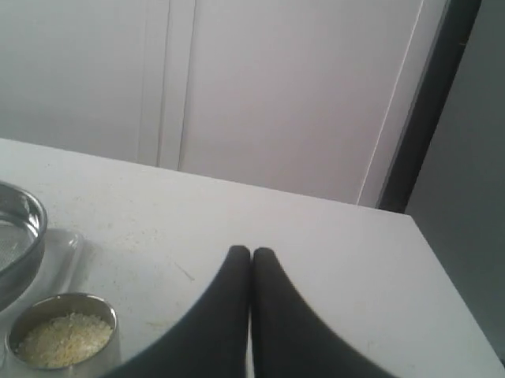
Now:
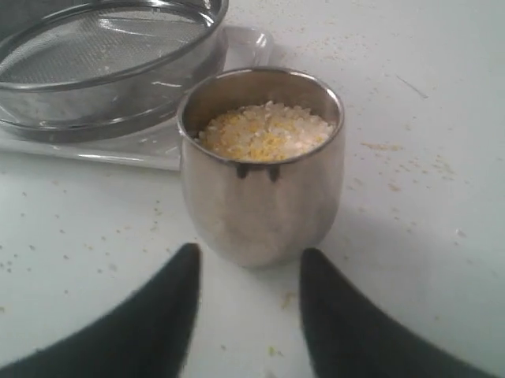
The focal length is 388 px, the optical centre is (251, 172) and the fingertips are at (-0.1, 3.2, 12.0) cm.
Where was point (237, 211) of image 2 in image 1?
out of view
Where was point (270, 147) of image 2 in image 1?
[70, 351]
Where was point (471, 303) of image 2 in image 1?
out of view
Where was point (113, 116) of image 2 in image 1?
out of view
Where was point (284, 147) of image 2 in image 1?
[79, 350]
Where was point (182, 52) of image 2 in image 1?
[4, 272]
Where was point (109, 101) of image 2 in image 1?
out of view
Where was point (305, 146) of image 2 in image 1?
[93, 348]
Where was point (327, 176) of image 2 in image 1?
[107, 364]
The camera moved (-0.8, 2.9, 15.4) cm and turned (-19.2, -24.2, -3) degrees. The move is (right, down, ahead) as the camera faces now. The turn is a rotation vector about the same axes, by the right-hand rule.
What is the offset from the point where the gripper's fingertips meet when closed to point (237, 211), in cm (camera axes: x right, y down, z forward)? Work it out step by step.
Match in image 1: out of view, so can't triangulate
Depth ≈ 15.3 cm
Right of the camera = (x - centre x) × depth / focal length = (237 - 251) × 15.3 / 388 = -0.6 cm
Down from the camera = (y - centre y) × depth / focal length = (211 - 172) × 15.3 / 388 = 1.5 cm
From the fingertips = (right, down, depth) - fingertips = (-0.6, 1.5, 15.3) - (-0.1, 3.2, 12.0) = (-0.5, -1.7, 3.3) cm
Between the fingers? no
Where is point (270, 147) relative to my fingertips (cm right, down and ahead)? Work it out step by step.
Match in image 1: (70, 351)
Lens distortion: small
With the camera's turn undone = (70, 351) rotated by (19.2, 24.2, 3) degrees = (249, 195)
Disparity in y = 195 - 147 = 48 px
Pixels from centre = 195 - 172 = 23 px
Depth = (focal length × move down - pixels from centre × move ahead) / disparity = (388 × 2.9 - 23 × 15.4) / 48 = (1125.2 - 354.2) / 48 = 771 / 48 = 16.1 cm
Right of the camera = (x - centre x) × depth / focal length = (270 - 251) × 16.1 / 388 = 0.8 cm
Down from the camera = (y - centre y) × depth / focal length = (147 - 172) × 16.1 / 388 = -1.0 cm
From the fingertips = (right, down, depth) - fingertips = (0.8, -1.0, 16.1) - (-0.1, 3.2, 12.0) = (0.9, -4.2, 4.1) cm
Between the fingers? no
